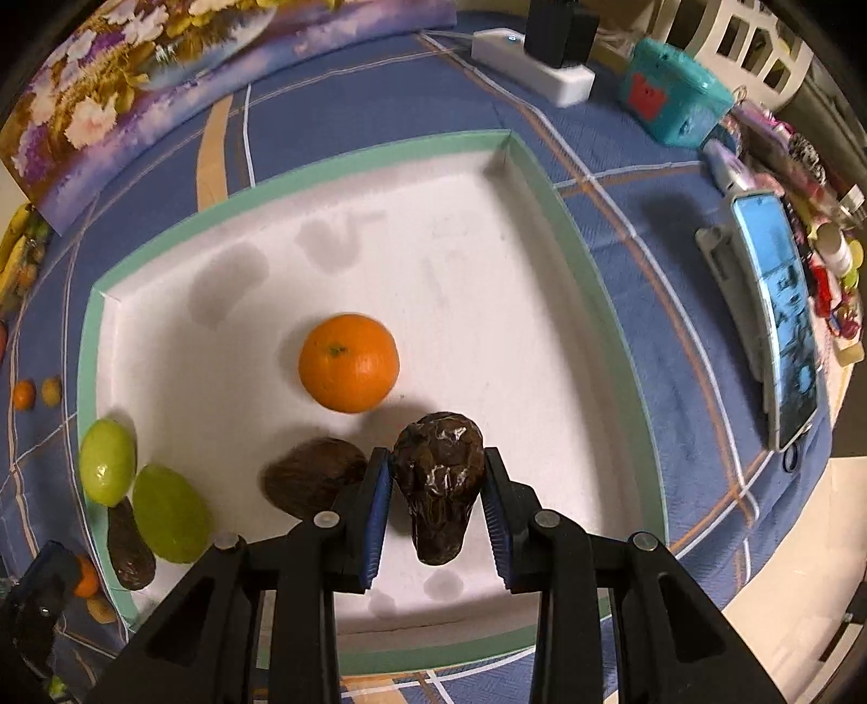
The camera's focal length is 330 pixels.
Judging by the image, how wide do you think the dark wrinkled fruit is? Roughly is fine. 26 mm.
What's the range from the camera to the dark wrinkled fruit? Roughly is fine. 95 mm.
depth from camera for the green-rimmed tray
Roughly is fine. 136 mm.
